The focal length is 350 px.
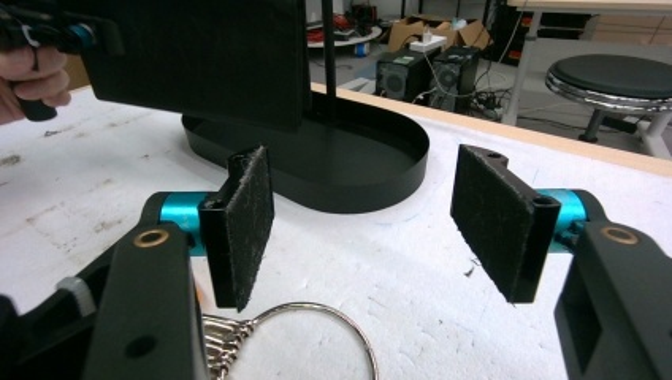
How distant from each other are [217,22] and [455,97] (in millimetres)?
1591

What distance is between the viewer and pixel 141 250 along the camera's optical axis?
6.8 cm

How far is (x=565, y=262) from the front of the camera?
0.788ft

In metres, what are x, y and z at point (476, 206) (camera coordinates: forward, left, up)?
(0.098, -0.040, -0.005)

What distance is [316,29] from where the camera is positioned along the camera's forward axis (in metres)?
2.868

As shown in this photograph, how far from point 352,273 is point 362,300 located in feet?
0.074

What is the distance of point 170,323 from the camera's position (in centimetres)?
5.2

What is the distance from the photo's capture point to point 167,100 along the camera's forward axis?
0.278 metres

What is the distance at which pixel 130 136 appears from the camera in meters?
0.425

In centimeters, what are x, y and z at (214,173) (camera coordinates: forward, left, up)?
(35.0, 12.3, 1.8)

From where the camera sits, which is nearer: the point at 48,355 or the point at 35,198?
the point at 48,355

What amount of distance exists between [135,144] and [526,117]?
6.246 ft

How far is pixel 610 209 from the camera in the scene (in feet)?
0.922

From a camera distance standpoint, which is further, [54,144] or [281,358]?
[54,144]

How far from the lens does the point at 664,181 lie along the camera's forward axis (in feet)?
1.019

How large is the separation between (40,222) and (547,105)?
2238 millimetres

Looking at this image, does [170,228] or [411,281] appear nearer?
[170,228]

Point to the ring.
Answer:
(354,328)
